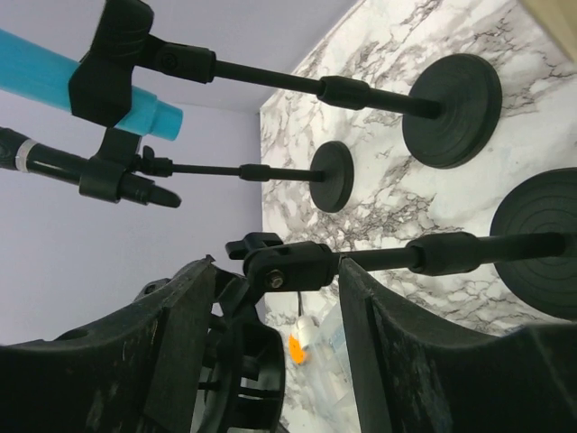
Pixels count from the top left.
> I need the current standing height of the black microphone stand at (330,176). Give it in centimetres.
27.6 centimeters
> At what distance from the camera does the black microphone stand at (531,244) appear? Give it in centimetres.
23.0 centimeters
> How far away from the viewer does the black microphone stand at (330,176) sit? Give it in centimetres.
53.0 centimeters
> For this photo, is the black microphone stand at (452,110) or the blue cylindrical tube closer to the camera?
the blue cylindrical tube
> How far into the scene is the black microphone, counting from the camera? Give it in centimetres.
37.6 centimeters
